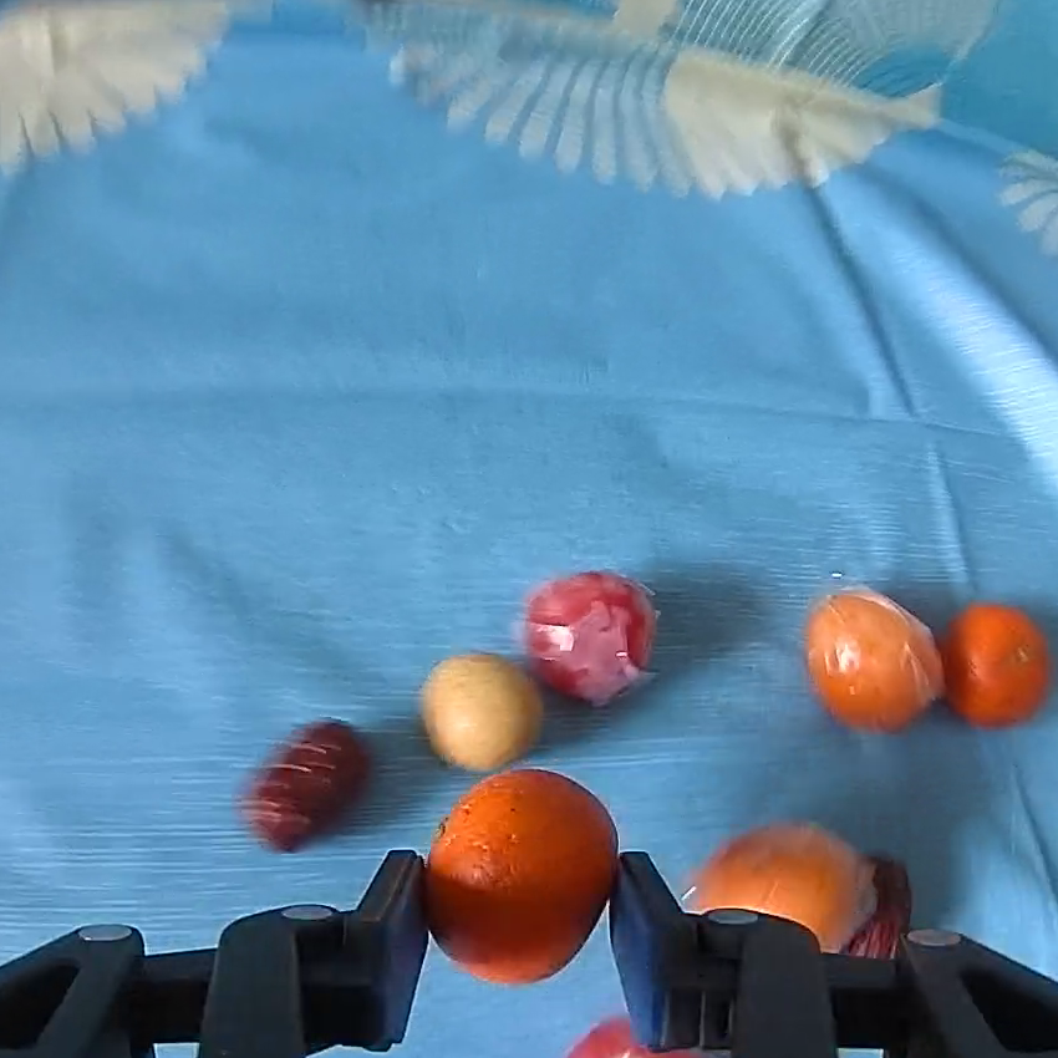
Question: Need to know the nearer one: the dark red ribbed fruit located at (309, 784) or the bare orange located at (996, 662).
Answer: dark red ribbed fruit

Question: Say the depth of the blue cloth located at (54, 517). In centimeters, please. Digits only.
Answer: 22.2

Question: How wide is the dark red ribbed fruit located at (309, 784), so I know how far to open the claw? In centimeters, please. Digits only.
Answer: 2.2

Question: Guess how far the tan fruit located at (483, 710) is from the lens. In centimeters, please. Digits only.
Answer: 20.7

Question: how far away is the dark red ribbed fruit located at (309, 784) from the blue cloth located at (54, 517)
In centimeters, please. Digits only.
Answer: 10.4

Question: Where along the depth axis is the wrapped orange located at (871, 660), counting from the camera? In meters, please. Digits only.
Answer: 0.233

